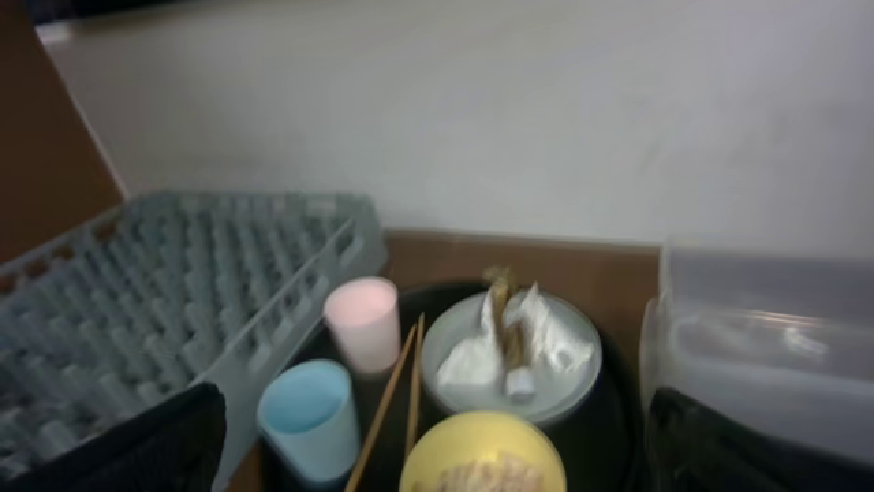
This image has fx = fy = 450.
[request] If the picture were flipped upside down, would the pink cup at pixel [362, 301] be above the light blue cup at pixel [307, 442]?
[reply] no
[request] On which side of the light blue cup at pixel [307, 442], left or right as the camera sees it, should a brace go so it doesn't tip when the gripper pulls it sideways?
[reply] right
